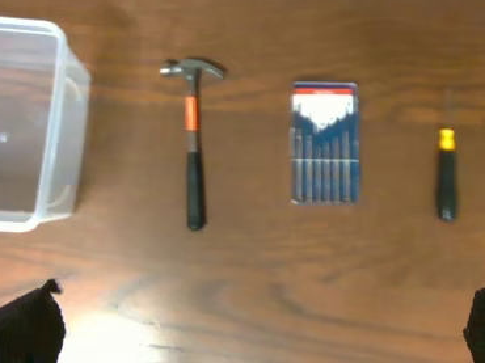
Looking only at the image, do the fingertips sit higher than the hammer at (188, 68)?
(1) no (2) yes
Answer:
1
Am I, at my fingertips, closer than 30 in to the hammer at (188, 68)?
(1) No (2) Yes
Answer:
2
